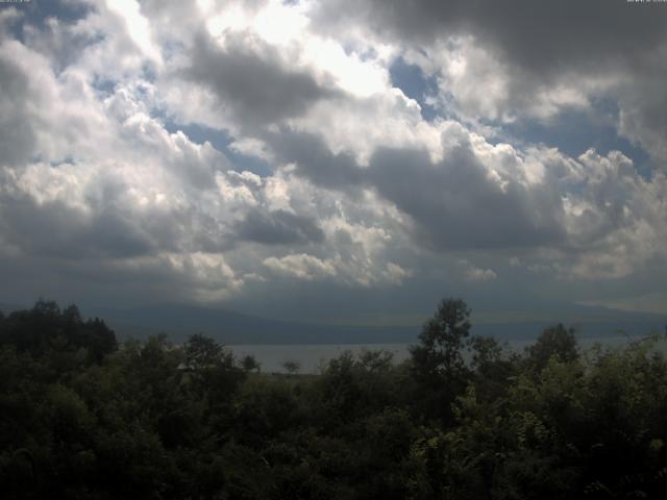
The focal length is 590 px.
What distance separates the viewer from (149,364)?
2448cm

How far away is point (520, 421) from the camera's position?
14914 mm

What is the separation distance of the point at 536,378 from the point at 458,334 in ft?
19.4

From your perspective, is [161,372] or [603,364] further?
[161,372]

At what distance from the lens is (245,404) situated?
76.0 ft

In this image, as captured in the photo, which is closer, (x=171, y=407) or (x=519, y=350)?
(x=171, y=407)

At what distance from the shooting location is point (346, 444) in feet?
61.5

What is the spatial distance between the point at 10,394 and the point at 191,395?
7.17 m

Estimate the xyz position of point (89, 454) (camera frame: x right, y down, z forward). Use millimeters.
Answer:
(-6267, 5252, 15164)

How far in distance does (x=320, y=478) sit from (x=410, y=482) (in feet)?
9.03

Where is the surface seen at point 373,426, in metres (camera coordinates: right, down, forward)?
(1.20, 5.27, 17.64)

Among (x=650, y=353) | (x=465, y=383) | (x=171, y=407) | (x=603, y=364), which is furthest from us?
(x=465, y=383)

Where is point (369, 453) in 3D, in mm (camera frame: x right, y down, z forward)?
(1010, 5723, 16609)

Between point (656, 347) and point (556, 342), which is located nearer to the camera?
point (656, 347)

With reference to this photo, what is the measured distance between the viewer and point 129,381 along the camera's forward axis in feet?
71.5

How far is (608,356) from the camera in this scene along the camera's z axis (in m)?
14.7

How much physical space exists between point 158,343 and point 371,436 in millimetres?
12401

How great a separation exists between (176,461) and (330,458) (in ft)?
15.9

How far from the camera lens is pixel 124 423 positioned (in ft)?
56.4

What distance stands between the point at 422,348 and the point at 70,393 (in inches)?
602

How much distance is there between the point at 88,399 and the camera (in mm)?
18672

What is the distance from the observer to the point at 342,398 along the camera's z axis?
23156 mm

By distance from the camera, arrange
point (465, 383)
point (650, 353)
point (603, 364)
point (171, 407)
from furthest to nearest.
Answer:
point (465, 383)
point (171, 407)
point (650, 353)
point (603, 364)
